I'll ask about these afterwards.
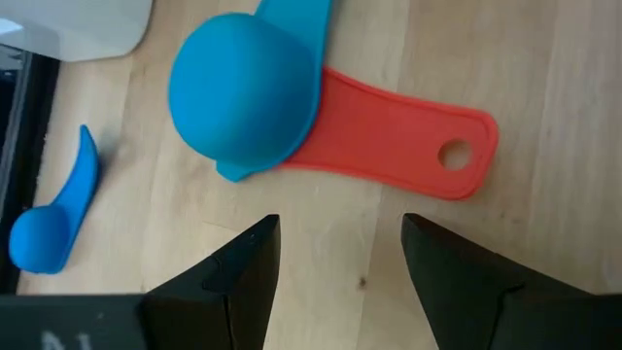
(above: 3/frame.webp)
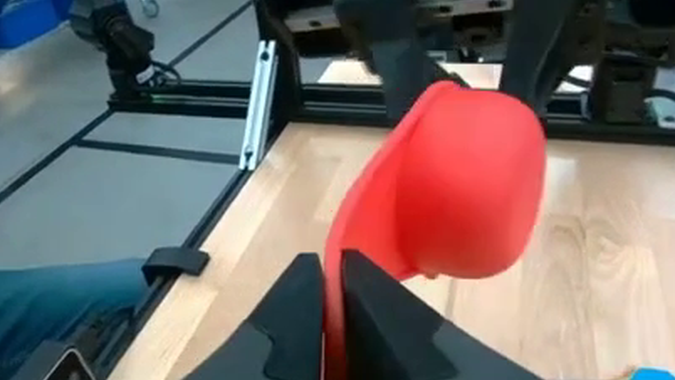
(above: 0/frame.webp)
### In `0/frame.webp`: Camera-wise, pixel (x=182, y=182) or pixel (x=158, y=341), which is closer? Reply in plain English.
Pixel (x=158, y=341) is in front.

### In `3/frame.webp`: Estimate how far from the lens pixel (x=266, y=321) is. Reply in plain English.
Close to 8.9 centimeters.

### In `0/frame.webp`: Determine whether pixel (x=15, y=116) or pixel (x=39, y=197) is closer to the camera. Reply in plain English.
Pixel (x=39, y=197), by the look of it.

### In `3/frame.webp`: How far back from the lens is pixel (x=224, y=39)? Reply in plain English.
It's about 12.0 centimeters away.

